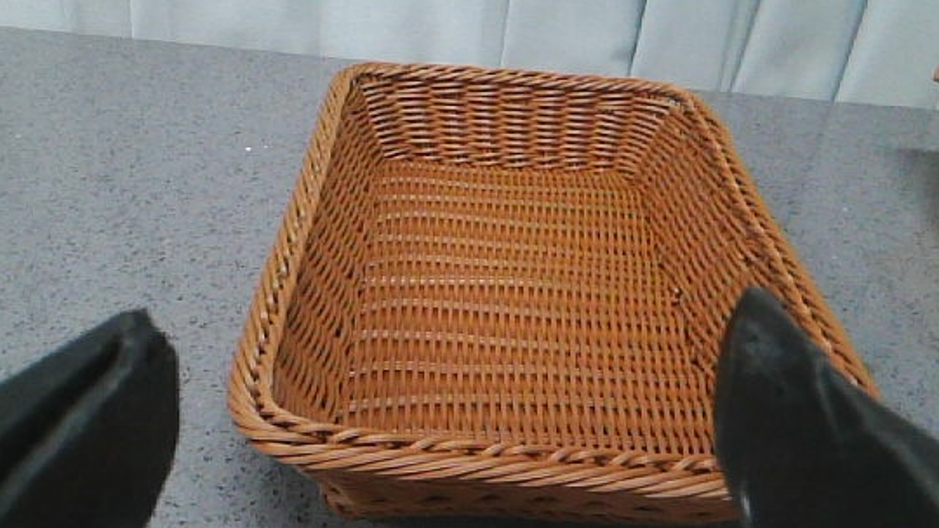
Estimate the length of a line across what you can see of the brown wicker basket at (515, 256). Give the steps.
Actual size ≈ 24.0 cm
Edge pixels: (260, 287), (821, 299)
Apparent size = √((821 - 260)² + (299 - 287)²) = 561 px
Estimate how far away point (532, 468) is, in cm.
27.8
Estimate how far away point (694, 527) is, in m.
0.344
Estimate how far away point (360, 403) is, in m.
0.369
